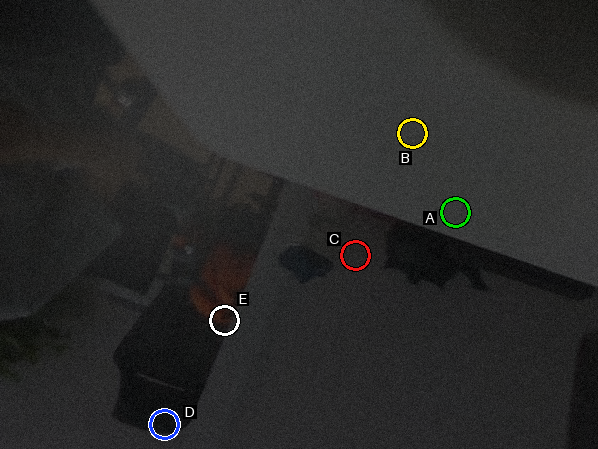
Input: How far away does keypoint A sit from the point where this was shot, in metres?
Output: 0.61 metres
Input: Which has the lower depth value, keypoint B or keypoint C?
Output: Keypoint B
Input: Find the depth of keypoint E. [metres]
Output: 3.32 metres
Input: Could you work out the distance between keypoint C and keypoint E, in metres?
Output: 1.84 metres
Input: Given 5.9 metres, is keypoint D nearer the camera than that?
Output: Yes
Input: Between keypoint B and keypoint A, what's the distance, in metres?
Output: 0.13 metres
